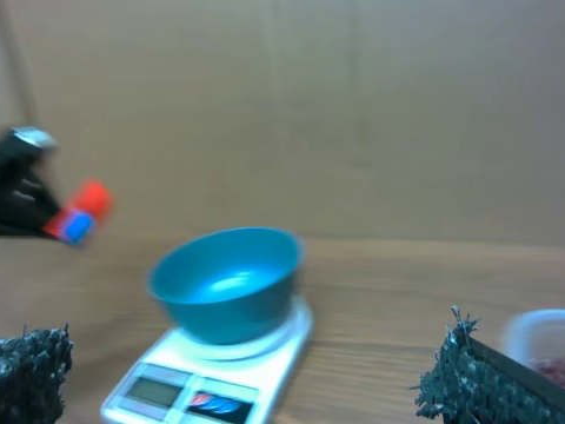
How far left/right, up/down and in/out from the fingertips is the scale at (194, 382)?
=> 0.059m to the left, 0.228m down, 0.190m forward
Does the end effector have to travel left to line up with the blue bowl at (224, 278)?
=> yes
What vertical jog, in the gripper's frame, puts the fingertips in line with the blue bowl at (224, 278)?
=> 0.209m down
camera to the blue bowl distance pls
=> 0.486m
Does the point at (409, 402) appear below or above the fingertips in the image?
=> below
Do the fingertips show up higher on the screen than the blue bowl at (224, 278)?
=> no
